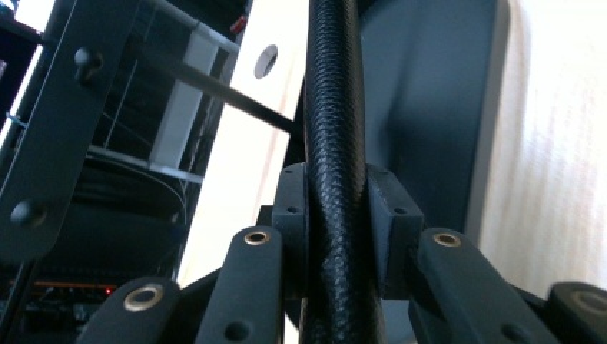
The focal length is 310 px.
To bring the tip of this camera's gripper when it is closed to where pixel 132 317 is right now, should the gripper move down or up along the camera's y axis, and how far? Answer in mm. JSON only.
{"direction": "down", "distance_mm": 18}

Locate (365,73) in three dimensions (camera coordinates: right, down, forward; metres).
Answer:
(0.056, -0.086, 0.272)

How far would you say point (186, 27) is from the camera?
4.602ft

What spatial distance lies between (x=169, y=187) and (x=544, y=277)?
62.74 inches

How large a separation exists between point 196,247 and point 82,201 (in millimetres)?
1213

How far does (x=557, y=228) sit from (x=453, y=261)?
0.430ft

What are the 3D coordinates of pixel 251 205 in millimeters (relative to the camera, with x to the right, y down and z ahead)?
(-56, 38, 342)

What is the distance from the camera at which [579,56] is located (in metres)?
0.17

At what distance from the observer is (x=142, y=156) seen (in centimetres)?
143.1

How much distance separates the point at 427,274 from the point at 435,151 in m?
0.16

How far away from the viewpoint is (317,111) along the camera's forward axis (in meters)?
0.11

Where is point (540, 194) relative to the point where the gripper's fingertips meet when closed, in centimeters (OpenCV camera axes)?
(11.4, 0.5, 4.9)

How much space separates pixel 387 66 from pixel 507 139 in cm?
11.4

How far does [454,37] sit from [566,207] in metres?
0.13

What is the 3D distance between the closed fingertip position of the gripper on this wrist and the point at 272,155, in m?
0.23

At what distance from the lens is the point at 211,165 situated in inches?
17.21

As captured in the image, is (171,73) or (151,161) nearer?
(171,73)

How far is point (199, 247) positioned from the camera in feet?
1.30

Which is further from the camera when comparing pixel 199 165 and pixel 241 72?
pixel 199 165

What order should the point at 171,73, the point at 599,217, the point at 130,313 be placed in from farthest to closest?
1. the point at 171,73
2. the point at 599,217
3. the point at 130,313

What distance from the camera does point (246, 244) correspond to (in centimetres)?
7.0

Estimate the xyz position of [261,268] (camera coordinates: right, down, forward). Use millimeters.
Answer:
(-8, 20, 62)

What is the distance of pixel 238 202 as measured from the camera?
0.36 m

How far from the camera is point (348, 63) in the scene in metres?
0.12

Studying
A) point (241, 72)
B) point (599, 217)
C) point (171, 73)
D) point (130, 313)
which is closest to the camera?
point (130, 313)

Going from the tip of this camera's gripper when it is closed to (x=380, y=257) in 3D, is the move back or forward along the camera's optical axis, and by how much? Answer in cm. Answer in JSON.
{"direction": "back", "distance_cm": 3.0}
